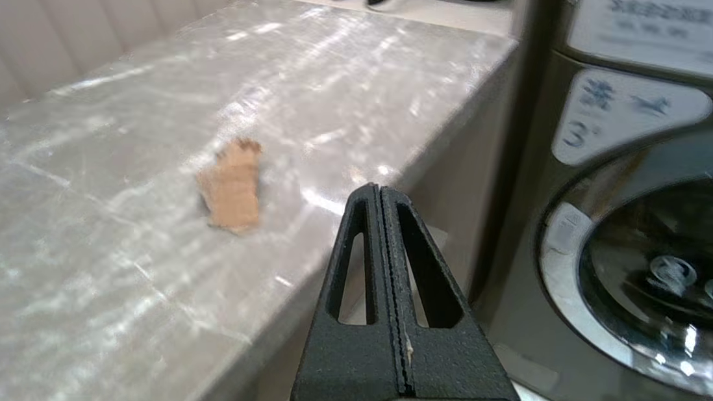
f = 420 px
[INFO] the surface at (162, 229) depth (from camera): 34.6 centimetres.
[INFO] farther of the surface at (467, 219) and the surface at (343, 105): The surface at (467, 219).
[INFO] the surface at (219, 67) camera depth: 56.6 centimetres.
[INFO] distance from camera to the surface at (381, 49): 57.6 centimetres.
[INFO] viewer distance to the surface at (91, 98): 52.6 centimetres.
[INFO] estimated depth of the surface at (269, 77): 53.8 centimetres.
